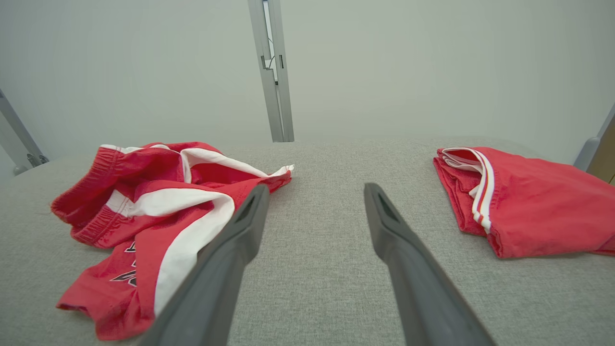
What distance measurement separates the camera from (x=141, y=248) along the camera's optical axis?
0.678 ft

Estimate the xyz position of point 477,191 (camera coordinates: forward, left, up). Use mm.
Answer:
(266, -193, -23)

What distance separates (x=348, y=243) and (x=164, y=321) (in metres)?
0.202

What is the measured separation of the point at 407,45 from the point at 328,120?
11.35 inches

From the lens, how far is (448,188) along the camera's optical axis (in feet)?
0.973

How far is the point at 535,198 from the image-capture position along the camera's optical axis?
0.247 metres

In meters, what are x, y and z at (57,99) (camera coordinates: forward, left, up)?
(0.793, 0.877, 0.257)

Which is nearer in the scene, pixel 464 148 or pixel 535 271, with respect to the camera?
pixel 535 271

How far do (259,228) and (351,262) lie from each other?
155mm

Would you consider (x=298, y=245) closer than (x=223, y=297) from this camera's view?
No

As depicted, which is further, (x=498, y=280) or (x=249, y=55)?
(x=249, y=55)

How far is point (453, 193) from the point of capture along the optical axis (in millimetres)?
284

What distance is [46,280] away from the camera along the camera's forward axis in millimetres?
226

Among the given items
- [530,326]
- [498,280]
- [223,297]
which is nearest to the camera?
[223,297]

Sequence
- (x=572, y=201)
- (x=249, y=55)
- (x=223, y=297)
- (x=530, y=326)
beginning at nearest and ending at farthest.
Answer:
1. (x=223, y=297)
2. (x=530, y=326)
3. (x=572, y=201)
4. (x=249, y=55)

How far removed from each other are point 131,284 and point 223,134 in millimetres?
664

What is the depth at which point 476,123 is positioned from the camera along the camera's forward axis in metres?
0.703

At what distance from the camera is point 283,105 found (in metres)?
0.737

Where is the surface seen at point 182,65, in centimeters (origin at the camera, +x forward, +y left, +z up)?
(70.1, 37.2, 31.8)

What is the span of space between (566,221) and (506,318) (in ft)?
0.414

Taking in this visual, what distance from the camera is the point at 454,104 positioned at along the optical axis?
0.683m

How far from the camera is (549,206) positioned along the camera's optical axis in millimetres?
235

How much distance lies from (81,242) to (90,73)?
2.565 feet
